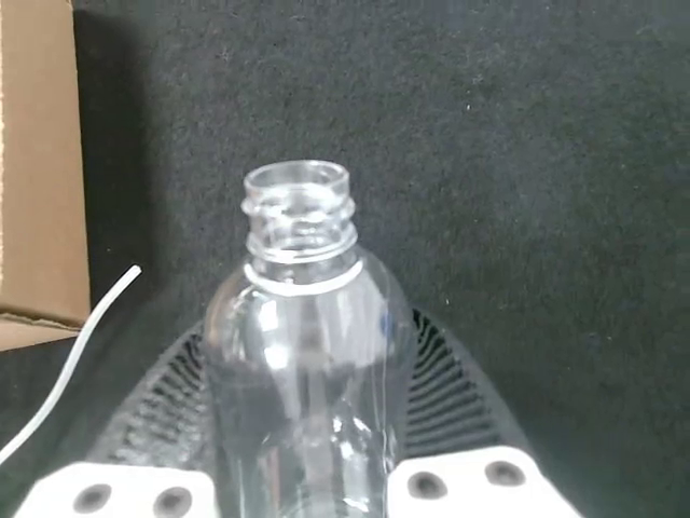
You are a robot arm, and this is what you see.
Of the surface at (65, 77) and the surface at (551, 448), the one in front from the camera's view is the surface at (551, 448).
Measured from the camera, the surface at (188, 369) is 10.7 centimetres away.
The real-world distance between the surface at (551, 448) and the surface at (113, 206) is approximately 18.0 centimetres.
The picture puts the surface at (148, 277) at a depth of 18.3 centimetres.
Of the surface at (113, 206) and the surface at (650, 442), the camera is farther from the surface at (113, 206).
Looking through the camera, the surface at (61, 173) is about 17.8 centimetres away.
